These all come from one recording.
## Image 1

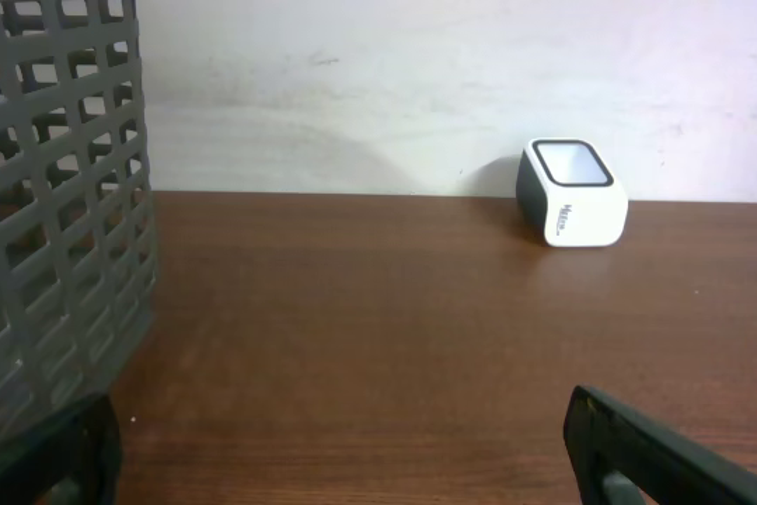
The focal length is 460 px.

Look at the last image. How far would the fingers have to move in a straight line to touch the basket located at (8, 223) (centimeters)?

17.7 cm

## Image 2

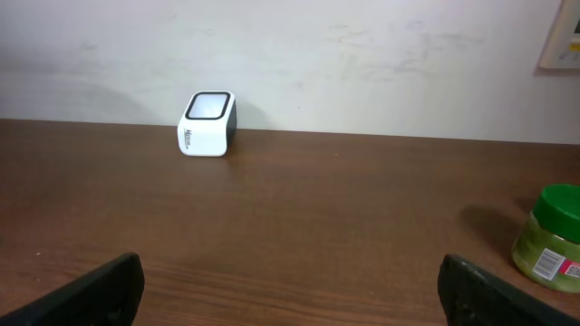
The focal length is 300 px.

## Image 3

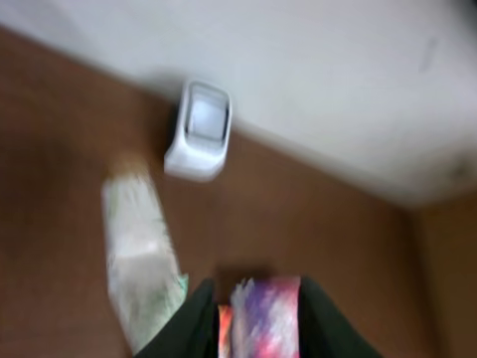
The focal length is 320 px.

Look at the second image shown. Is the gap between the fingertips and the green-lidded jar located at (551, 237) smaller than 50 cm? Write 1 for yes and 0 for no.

1

